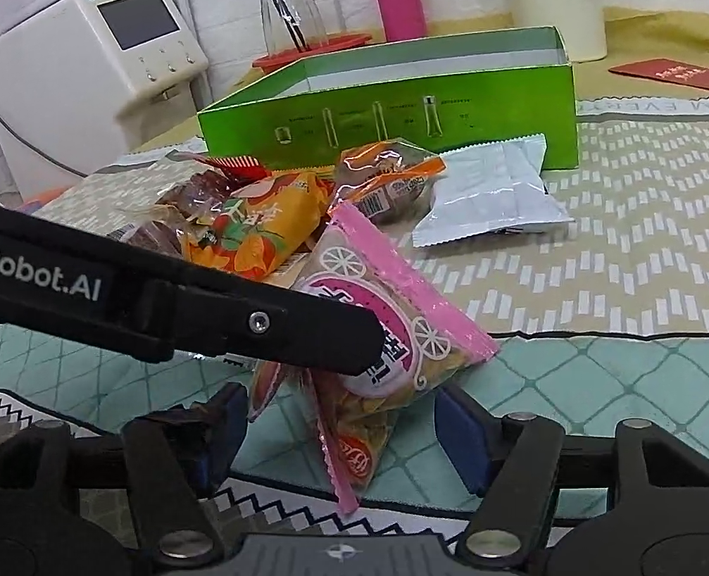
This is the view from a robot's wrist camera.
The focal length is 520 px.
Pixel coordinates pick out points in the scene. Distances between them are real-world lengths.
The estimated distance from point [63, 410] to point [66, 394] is 1.2 centimetres.
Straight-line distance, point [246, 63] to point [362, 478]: 91.2 centimetres.
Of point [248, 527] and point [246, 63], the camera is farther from point [246, 63].
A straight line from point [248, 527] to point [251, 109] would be 30.1 centimetres long.
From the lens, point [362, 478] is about 15.1 centimetres away.
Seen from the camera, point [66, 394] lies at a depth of 22.7 centimetres.
